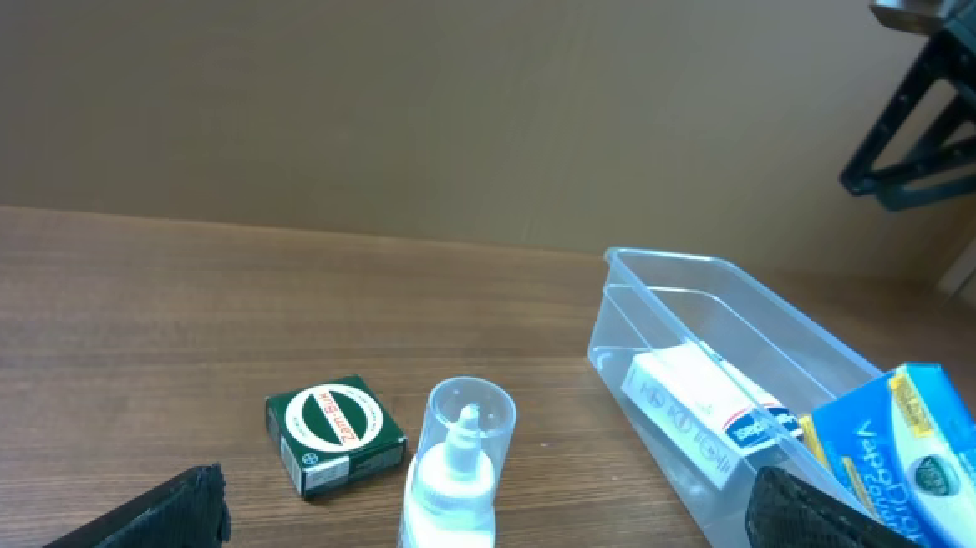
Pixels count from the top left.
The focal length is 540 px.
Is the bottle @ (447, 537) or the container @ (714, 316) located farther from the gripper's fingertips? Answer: the container
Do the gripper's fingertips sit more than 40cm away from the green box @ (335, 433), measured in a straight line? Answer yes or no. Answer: no
